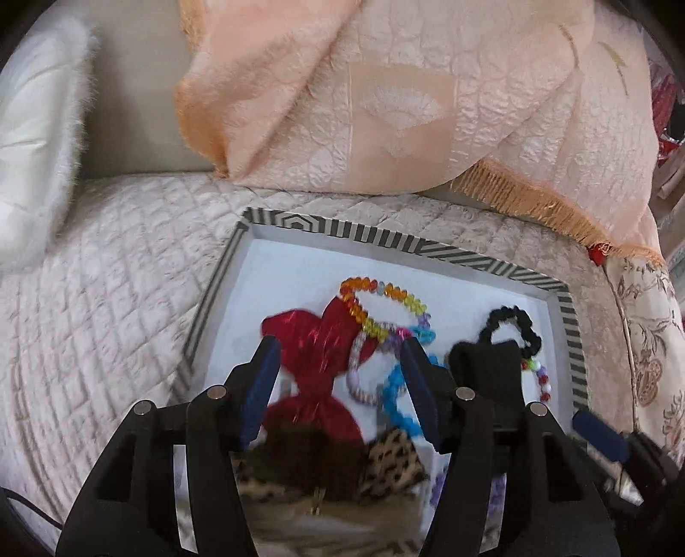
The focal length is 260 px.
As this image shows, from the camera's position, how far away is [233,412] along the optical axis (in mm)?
70

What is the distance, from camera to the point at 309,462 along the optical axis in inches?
4.84

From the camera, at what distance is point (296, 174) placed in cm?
25.9

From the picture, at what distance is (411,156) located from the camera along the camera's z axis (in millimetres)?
229

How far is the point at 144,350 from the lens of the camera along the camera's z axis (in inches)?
6.50

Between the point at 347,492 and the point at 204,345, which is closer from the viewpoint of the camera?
the point at 347,492

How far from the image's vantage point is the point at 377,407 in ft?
0.544

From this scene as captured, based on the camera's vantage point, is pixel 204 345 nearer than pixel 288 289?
Yes

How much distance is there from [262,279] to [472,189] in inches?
9.49

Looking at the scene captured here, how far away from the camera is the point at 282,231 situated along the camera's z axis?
0.217 metres

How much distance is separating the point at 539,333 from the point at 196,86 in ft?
1.321

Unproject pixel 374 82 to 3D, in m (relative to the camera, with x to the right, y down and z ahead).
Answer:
(0.033, -0.181, 0.190)

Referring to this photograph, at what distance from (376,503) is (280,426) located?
74mm

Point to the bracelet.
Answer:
[381,311]

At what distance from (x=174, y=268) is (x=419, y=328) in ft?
0.709

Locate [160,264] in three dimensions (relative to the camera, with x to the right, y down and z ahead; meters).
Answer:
(-0.167, -0.016, 0.206)

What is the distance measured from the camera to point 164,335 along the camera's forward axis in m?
0.174

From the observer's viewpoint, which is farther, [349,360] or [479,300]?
[479,300]

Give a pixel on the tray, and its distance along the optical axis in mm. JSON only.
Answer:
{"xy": [428, 247], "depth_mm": 208}
